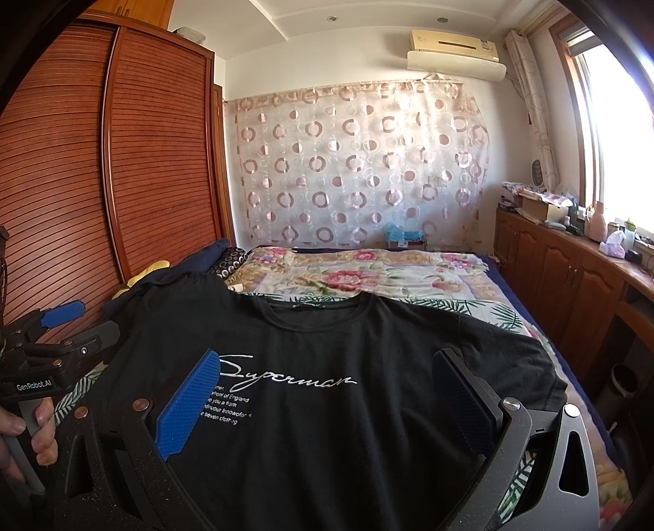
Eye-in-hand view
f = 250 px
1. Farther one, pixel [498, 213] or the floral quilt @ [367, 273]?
pixel [498, 213]
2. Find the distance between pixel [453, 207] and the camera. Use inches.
68.3 in
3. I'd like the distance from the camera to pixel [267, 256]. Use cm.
136.7 cm
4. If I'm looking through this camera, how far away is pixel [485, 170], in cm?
156.0 cm
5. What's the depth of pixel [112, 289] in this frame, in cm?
72.2 cm
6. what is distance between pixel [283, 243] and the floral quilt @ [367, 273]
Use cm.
126.3 cm
